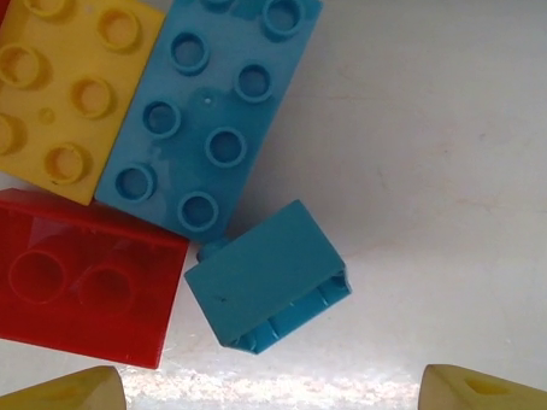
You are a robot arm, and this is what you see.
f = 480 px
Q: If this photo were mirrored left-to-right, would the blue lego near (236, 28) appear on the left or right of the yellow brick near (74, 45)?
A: Left
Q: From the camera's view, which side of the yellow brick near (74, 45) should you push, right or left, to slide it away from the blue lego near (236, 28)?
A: Right
